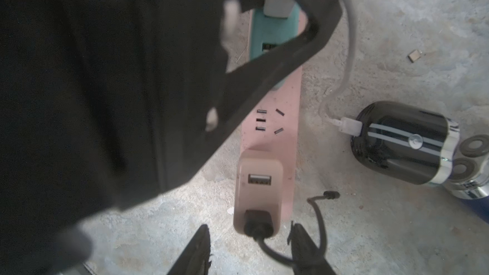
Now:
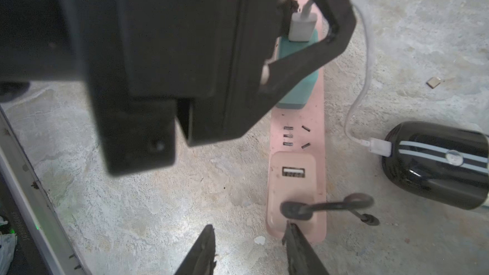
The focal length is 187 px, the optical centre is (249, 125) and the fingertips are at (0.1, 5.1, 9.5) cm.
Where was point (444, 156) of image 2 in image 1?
[406, 140]
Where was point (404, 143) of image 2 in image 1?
[373, 126]
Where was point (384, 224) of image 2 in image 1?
[344, 194]
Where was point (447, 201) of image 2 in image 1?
[400, 177]
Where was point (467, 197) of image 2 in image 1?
[418, 175]
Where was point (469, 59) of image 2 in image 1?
[454, 30]
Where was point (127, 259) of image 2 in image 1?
[103, 231]
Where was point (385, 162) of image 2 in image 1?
[354, 140]
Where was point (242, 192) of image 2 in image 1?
[215, 168]
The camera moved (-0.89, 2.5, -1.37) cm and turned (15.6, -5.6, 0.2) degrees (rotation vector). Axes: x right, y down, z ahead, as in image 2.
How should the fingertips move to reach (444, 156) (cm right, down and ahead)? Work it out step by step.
Match in image 1: (406, 140)
Lens distortion: small
Without the rotation = (406, 140) rotated by (-15.6, 5.6, -0.2) degrees = (452, 197)
Shift in y = 197 - 156 = 41 px
Pixels from centre = 197 - 125 = 72 px
Depth = (focal length * move down - pixels from centre * move ahead) / shift = (187 * 2.5 - 72 * (-1.37)) / 41 = (467.5 - (-98.64)) / 41 = 566.14 / 41 = 13.8 cm
Right of the camera ~ 14.4 cm
Down from the camera ~ 2.1 cm
Offset = (right, down, depth) - fingertips = (14.4, 2.1, 13.8) - (0.1, 5.1, 9.5) = (14.3, -3.0, 4.3) cm
Between the fingers? no
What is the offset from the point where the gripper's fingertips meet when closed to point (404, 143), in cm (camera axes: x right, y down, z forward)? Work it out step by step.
Match in image 1: (373, 126)
Lens distortion: small
Without the rotation = (373, 126) rotated by (-15.6, 5.6, -0.2) degrees = (407, 180)
Shift in y = 180 - 143 = 37 px
Pixels from centre = 180 - 125 = 55 px
Depth = (focal length * move down - pixels from centre * move ahead) / shift = (187 * 2.5 - 55 * (-1.37)) / 37 = (467.5 - (-75.35)) / 37 = 542.85 / 37 = 14.7 cm
Right of the camera = (x - centre x) * depth / focal length = (404 - 249) * 14.7 / 187 = 12.2 cm
Down from the camera = (y - centre y) * depth / focal length = (143 - 125) * 14.7 / 187 = 1.4 cm
Offset = (right, down, depth) - fingertips = (12.2, 1.4, 14.7) - (0.1, 5.1, 9.5) = (12.1, -3.7, 5.2) cm
Between the fingers? no
